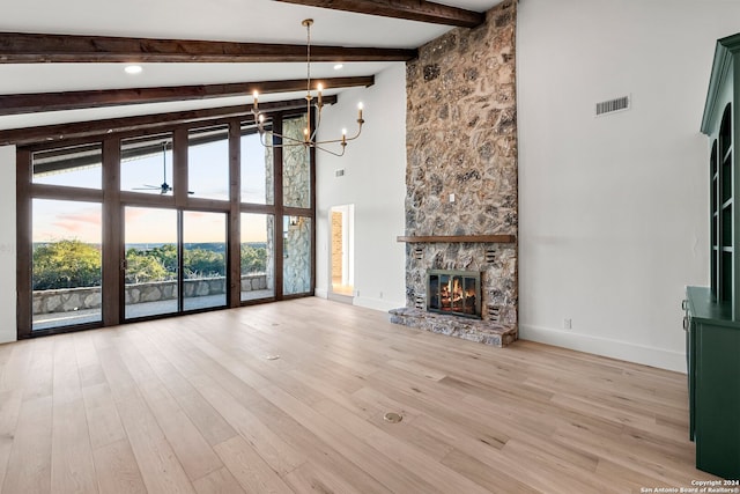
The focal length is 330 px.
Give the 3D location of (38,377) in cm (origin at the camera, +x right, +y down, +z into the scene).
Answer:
(-340, 134, 341)

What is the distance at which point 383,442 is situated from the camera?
7.49 feet

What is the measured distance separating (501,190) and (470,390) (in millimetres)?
2868

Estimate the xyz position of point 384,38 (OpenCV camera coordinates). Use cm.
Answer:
(23, -326, 521)

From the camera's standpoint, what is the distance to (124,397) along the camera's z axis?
9.66ft

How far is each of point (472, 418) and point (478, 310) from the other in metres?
2.51

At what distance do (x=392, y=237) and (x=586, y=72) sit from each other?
3.78 meters

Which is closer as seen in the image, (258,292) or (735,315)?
(735,315)

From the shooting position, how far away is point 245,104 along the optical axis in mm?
6418

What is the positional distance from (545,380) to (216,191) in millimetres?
6367

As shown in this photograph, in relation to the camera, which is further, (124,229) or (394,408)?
(124,229)

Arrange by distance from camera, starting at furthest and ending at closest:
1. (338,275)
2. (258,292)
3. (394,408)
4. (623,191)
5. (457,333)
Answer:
1. (338,275)
2. (258,292)
3. (457,333)
4. (623,191)
5. (394,408)

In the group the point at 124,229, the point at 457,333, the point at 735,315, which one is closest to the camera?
the point at 735,315

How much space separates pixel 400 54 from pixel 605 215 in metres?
4.15

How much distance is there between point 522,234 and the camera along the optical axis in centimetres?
459

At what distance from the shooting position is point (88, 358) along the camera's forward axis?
3957 millimetres

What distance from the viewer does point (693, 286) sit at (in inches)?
131

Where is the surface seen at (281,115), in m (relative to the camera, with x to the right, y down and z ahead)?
(-2.06, -3.07, 7.75)

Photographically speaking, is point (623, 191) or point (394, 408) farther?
point (623, 191)

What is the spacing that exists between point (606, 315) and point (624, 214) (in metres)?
1.18

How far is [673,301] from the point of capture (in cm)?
349

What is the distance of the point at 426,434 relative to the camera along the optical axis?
2373 millimetres

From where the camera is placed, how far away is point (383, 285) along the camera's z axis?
6574 mm
